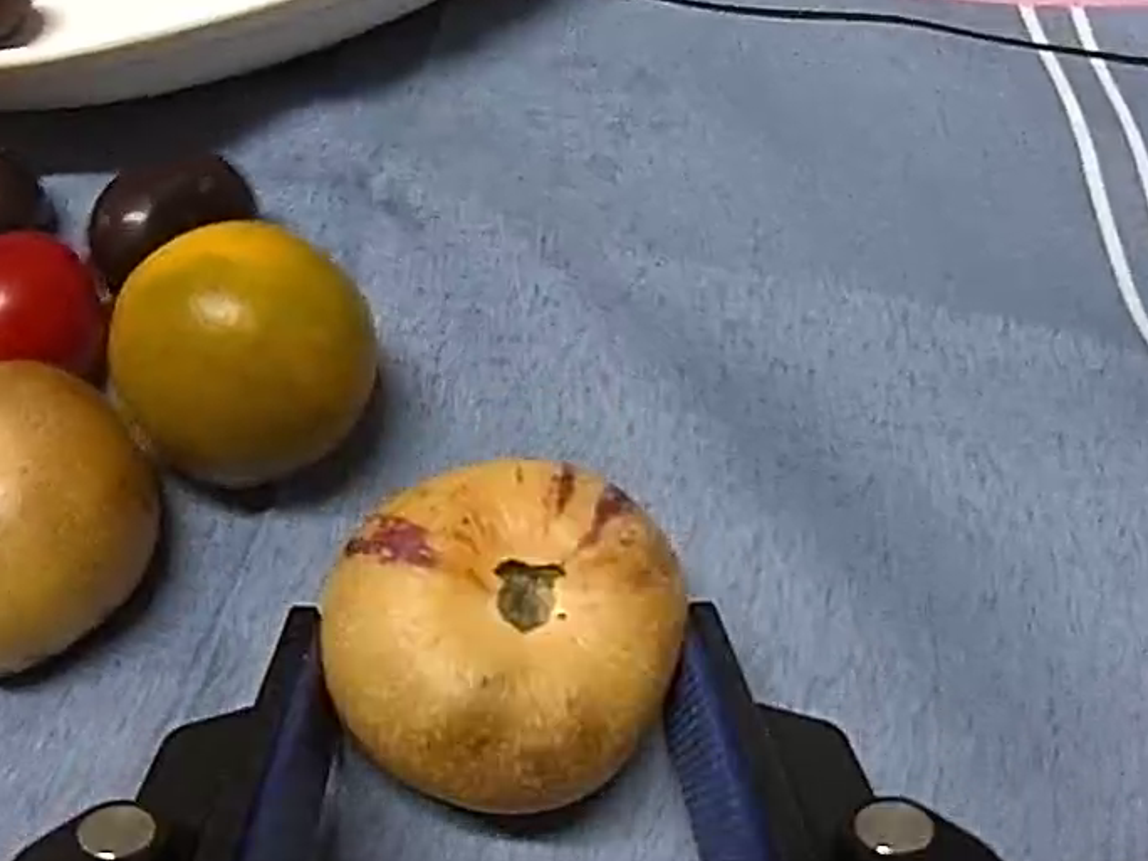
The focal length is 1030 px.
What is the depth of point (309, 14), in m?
0.195
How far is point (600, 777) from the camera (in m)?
0.102
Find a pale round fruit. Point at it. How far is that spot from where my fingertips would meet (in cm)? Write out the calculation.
Where the fingertips would meet: at (520, 657), depth ≈ 12.9 cm
Pale round fruit: at (504, 635), depth ≈ 10.1 cm
Forward = object depth - fingertip depth = 10.1 - 12.9 = -2.8 cm
Right of the fingertips ≈ -0.2 cm
Down from the fingertips ≈ -1.0 cm
Total distance = sqrt(forward^2 + right^2 + down^2) = sqrt((-2.8)^2 + (-0.2)^2 + (-1.0)^2) = 3.0 cm
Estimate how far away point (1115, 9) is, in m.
0.217
